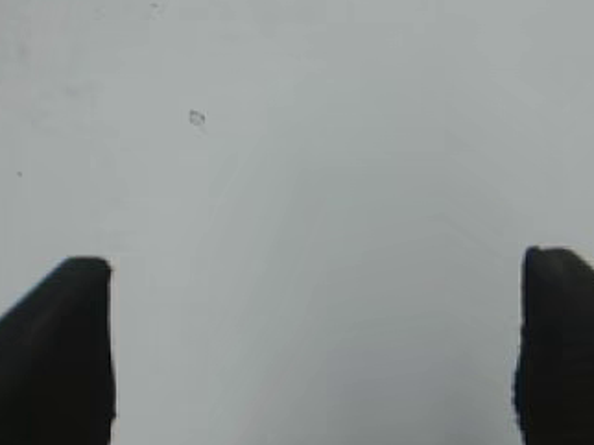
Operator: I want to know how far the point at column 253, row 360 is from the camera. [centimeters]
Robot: 35.0 centimeters
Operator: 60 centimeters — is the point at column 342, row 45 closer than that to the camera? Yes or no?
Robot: Yes
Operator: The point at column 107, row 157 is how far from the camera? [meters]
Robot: 0.399 meters
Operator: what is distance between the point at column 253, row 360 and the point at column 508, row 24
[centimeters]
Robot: 21.4 centimeters
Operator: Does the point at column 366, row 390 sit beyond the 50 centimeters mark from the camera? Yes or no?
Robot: No
